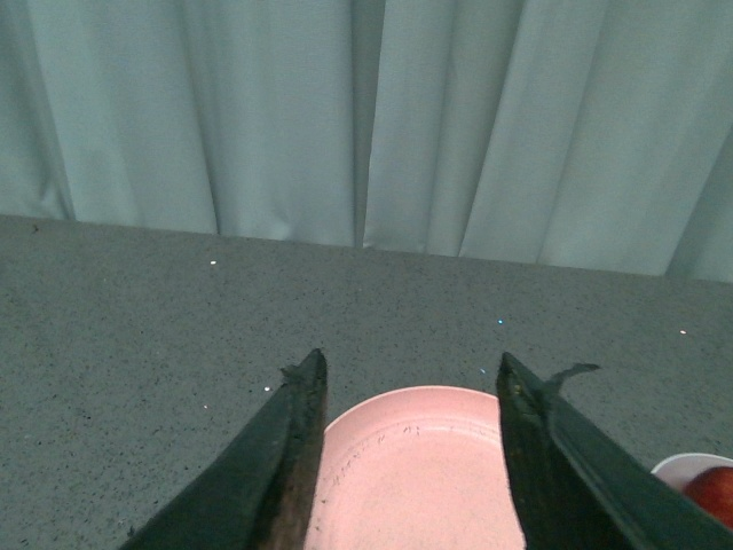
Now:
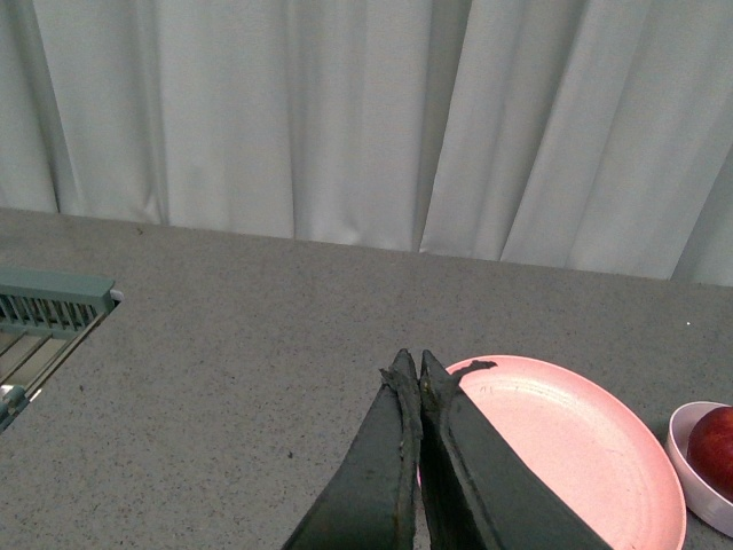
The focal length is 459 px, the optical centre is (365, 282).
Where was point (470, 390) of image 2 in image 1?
[390, 431]
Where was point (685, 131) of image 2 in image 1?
[679, 92]
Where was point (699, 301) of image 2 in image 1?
[697, 303]
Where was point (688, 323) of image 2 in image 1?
[683, 332]
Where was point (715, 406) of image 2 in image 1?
[713, 462]
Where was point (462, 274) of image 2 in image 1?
[409, 274]
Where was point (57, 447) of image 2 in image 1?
out of view
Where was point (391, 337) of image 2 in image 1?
[304, 358]
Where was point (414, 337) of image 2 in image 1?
[333, 356]
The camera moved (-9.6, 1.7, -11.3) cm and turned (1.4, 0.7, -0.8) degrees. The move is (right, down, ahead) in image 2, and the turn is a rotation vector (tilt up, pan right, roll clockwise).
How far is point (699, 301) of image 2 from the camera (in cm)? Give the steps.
Same point in image 1: (697, 303)
Lens distortion: small
Without the rotation = (697, 303) rotated by (-1.4, -0.7, 0.8) degrees = (689, 319)
Disparity in y = 319 - 301 = 18 px
Pixels from centre = 319 - 282 = 37 px
Depth = (focal length × move down - pixels from centre × move ahead) / disparity = (459 × 1.7 - 37 × (-11.3)) / 18 = (780.3 - (-418.1)) / 18 = 1198.4 / 18 = 66.6 cm
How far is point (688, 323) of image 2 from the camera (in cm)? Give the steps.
Same point in image 1: (683, 332)
Lens distortion: small
Without the rotation = (683, 332) rotated by (-1.4, -0.7, 0.8) degrees = (675, 347)
Disparity in y = 347 - 323 = 24 px
Pixels from centre = 347 - 282 = 65 px
Depth = (focal length × move down - pixels from centre × move ahead) / disparity = (459 × 1.7 - 65 × (-11.3)) / 24 = (780.3 - (-734.5)) / 24 = 1514.8 / 24 = 63.1 cm
